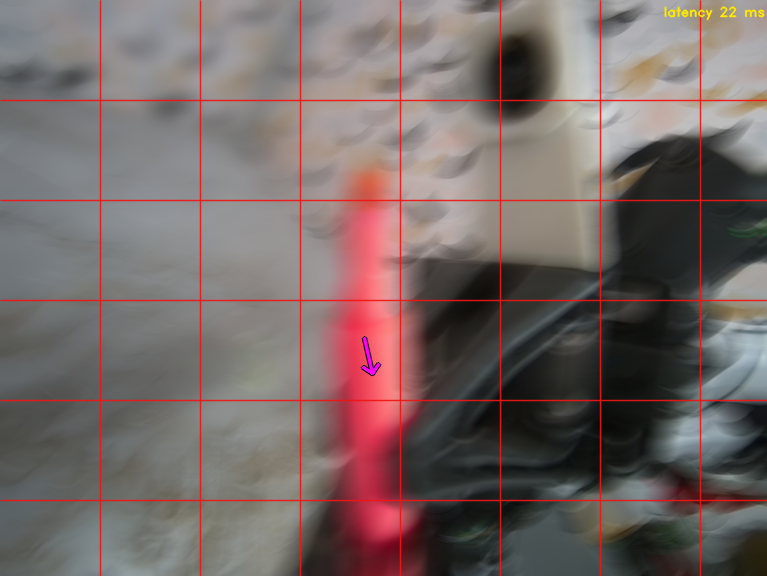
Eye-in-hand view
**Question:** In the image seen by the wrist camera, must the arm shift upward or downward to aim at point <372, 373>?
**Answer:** Up.

